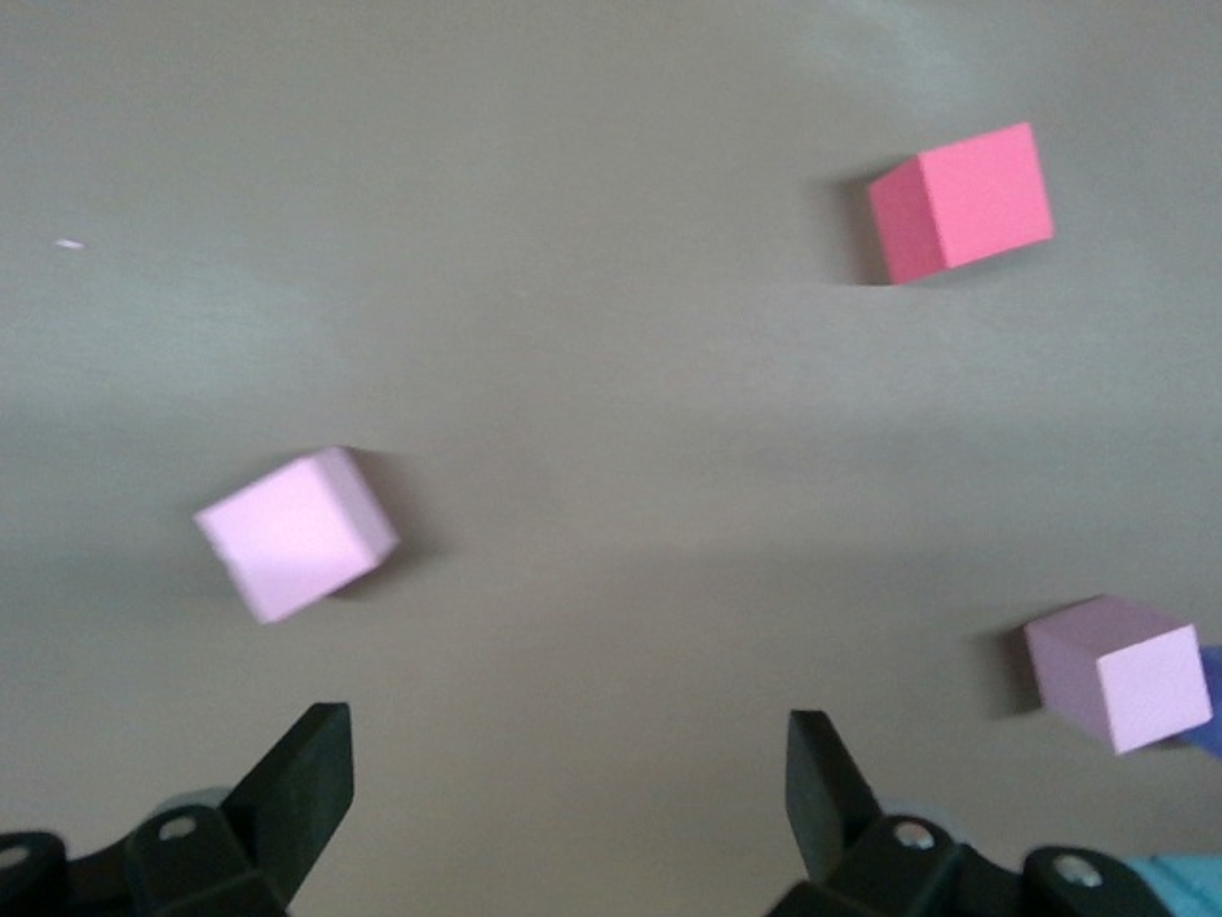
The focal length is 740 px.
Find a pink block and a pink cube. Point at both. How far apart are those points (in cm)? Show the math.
Pink block: at (1117, 663), depth ≈ 40.7 cm
Pink cube: at (965, 201), depth ≈ 37.4 cm
Offset across the image ≈ 26.4 cm
Depth offset = 40.7 - 37.4 = 3.3 cm
Distance = √(offset across the image² + depth offset²) = √(26.4² + 3.3²) = 26.6 cm
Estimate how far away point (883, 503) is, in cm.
44.9
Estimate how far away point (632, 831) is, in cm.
45.6
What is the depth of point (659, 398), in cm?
42.8
